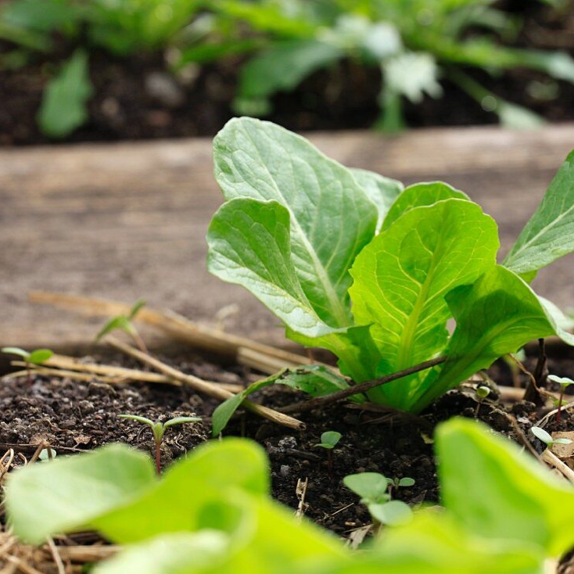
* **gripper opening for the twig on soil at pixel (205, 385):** 0.4 centimetres.
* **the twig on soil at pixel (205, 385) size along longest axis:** 7.8 centimetres.
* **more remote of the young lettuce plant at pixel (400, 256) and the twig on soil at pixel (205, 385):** The twig on soil.
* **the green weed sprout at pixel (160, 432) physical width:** 1.7 centimetres.
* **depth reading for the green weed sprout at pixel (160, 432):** 41.2 centimetres.
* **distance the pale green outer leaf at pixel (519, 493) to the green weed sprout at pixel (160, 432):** 13.6 centimetres.
